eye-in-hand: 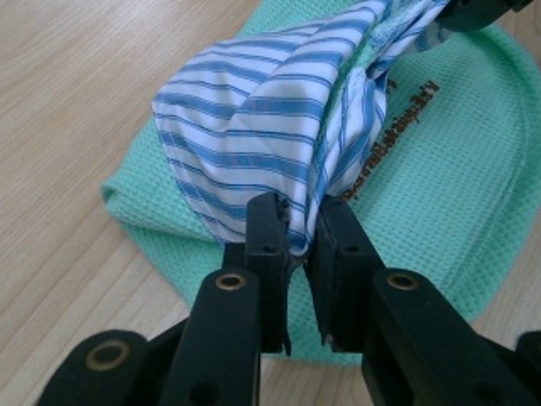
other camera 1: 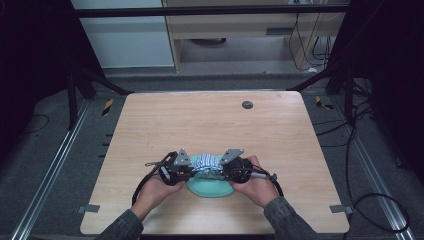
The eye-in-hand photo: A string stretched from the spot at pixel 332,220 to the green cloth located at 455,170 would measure 101 mm.
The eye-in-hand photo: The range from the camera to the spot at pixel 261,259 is 75 mm.
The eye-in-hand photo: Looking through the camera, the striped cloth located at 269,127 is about 97 mm away.
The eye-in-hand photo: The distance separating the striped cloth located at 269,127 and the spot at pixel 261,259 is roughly 39 mm.
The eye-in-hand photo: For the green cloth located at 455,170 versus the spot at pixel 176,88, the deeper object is the green cloth located at 455,170.
